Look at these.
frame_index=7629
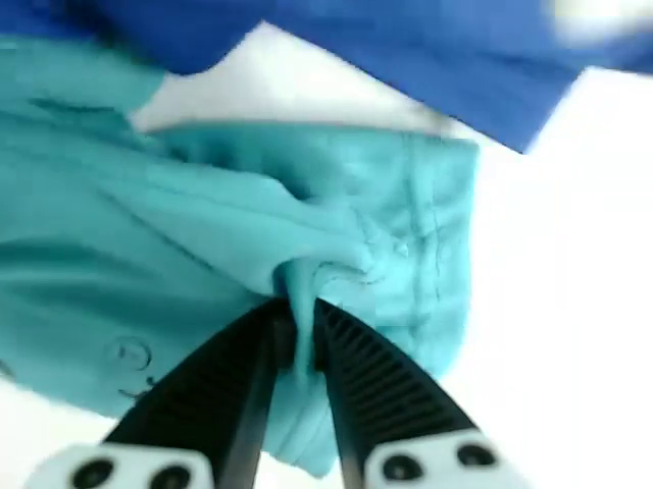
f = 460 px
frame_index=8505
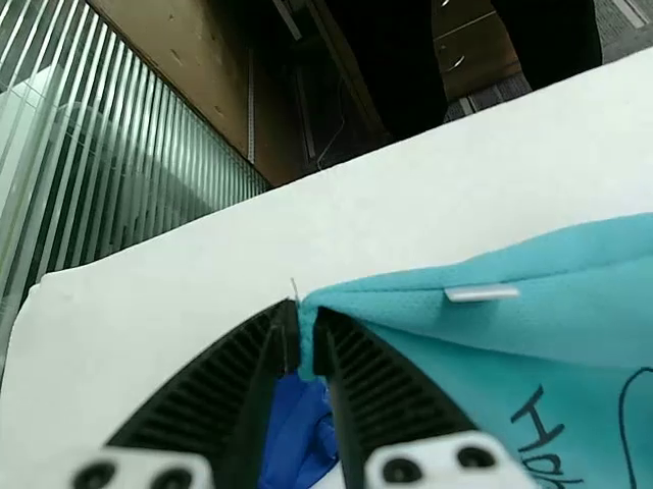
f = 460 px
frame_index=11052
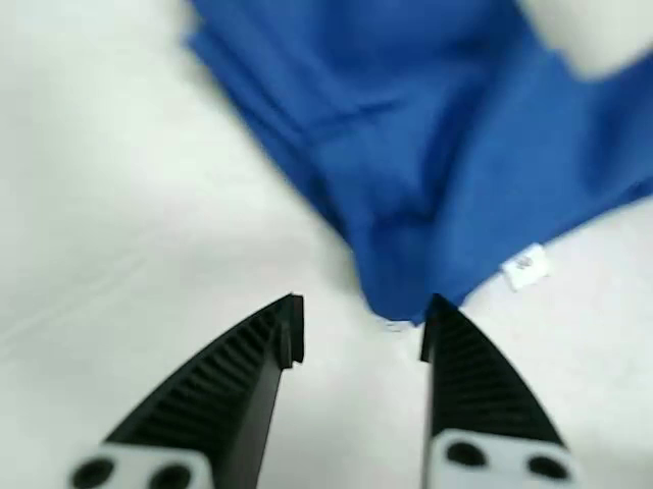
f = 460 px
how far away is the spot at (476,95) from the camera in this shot about 6.1 inches
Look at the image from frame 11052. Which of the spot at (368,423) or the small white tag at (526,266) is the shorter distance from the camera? the small white tag at (526,266)
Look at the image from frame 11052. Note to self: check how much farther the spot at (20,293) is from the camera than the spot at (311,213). about 1.5 inches
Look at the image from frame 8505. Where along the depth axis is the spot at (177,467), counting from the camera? about 2.8 inches
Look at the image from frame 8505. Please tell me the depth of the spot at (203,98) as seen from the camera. about 41.6 inches
